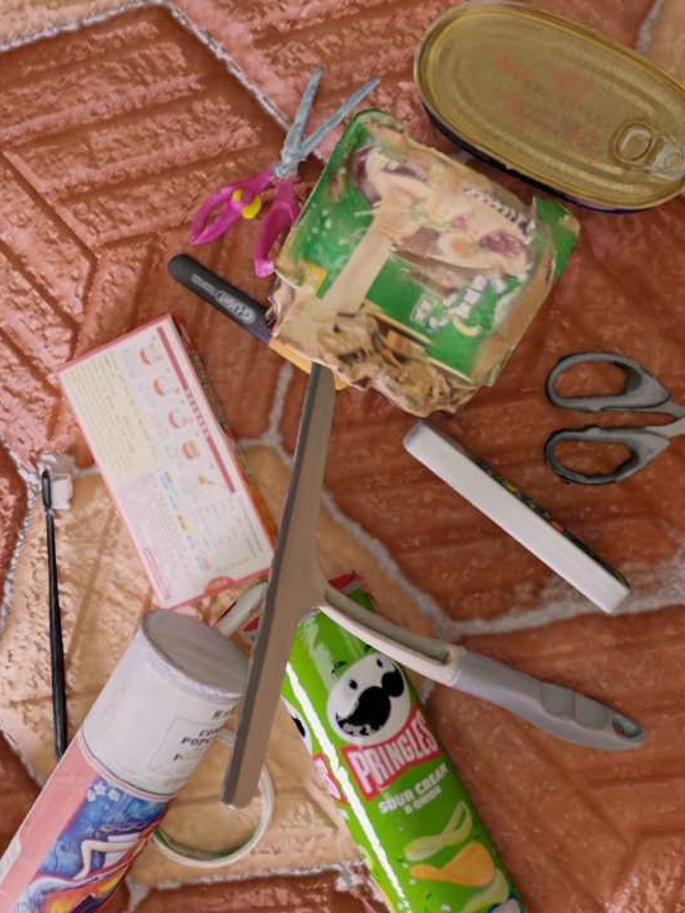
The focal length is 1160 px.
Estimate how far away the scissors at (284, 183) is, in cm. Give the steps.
Edges: (372, 78), (260, 277)
True span across the line of sight ≈ 12.0 cm
Span in pixels = sqrt((372 - 260)^2 + (277 - 78)^2) = 228 px
Depth = focal length * true span / span in pixels = 1160 * 12.0 / 228 = 61.1 cm
